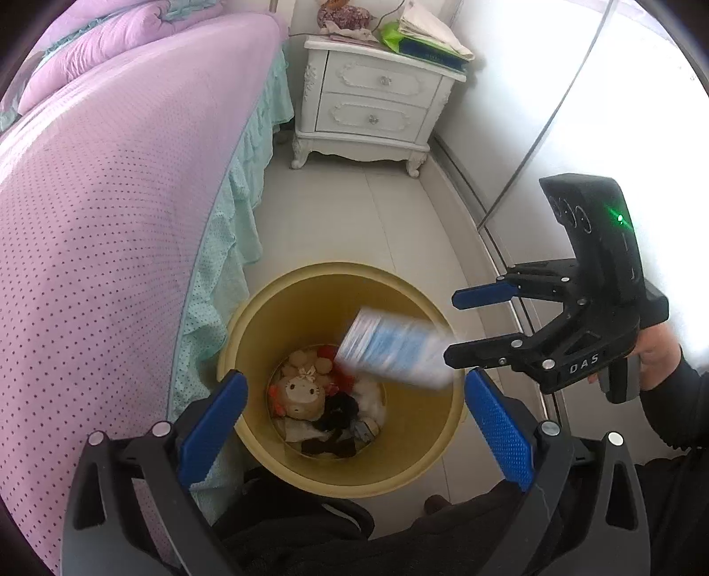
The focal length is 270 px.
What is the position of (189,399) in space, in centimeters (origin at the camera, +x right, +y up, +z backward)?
(-13.6, -9.1, -18.1)

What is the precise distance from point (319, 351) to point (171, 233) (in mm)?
402

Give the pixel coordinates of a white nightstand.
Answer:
(377, 101)

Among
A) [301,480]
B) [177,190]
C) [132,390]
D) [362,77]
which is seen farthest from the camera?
[362,77]

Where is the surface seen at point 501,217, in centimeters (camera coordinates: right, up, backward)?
(42.3, 20.5, -69.1)

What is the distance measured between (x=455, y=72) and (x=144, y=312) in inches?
38.30

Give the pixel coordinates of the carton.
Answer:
(395, 350)

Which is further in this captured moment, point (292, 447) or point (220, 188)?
point (292, 447)

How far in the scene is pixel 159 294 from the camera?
0.472 ft

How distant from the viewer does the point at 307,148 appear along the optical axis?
85.1 cm

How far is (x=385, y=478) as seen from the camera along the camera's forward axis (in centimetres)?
23.5

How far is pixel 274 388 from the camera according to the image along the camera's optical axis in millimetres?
469

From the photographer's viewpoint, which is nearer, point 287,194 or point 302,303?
point 302,303

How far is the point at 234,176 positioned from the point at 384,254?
515 mm

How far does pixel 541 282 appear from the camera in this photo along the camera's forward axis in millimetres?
181

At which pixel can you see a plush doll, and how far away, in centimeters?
(302, 394), 47.1 centimeters

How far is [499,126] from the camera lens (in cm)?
62.8

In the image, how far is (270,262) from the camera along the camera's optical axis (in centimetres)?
68.3

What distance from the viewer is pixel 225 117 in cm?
25.6

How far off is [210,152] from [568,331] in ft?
1.110

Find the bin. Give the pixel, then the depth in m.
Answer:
[248, 310], 0.305 m
